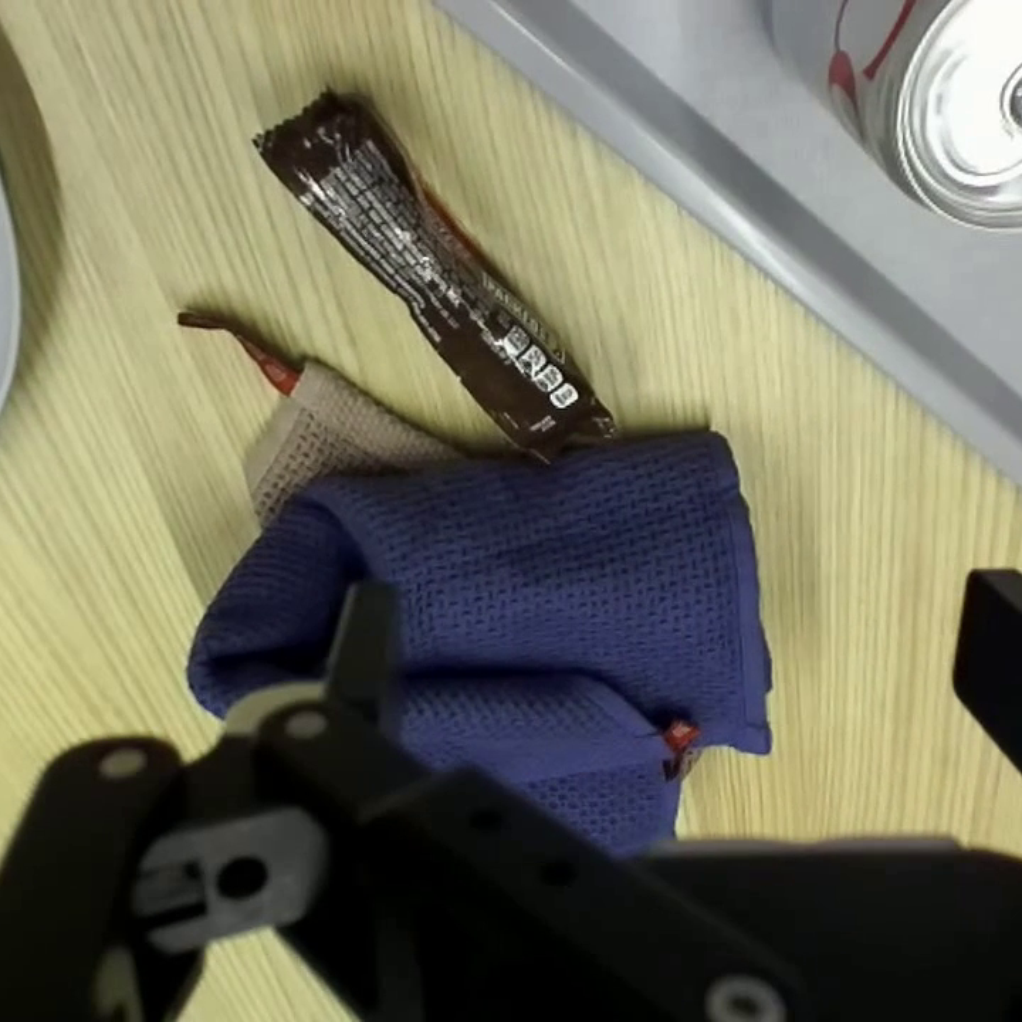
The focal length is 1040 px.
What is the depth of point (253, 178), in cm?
31.0
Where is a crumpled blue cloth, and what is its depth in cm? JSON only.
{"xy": [547, 568], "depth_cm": 33.7}
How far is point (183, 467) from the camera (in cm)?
37.1
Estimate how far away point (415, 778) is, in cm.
10.1
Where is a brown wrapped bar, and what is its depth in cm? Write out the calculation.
Location: (449, 283)
Opposite edges: (300, 112), (579, 442)
Size in pixels = sqrt((579 - 300)^2 + (442 - 112)^2) = 432 px
True size ≈ 12.8 cm
Distance from the camera = focal length * true size / size in pixels = 1040 * 12.8 / 432 = 30.8 cm
